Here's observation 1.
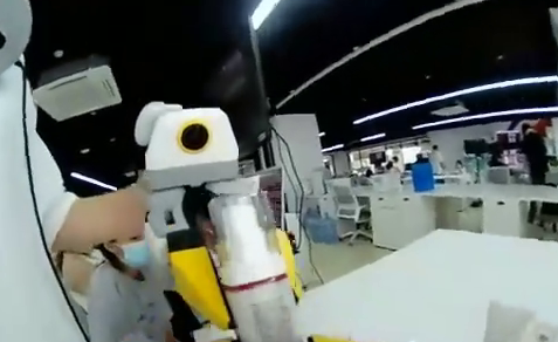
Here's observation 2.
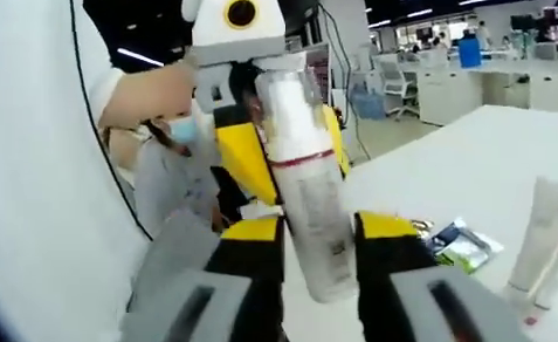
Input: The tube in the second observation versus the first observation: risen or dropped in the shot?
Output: risen
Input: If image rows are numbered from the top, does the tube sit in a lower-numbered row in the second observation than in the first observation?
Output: yes
